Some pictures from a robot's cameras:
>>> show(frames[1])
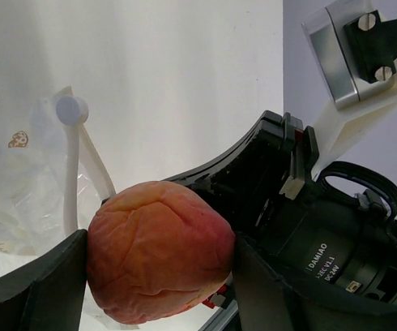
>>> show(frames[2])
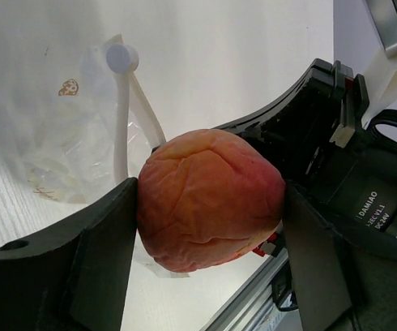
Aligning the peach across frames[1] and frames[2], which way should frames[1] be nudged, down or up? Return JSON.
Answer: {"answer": "up"}
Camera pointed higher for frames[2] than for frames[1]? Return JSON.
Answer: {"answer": "no"}
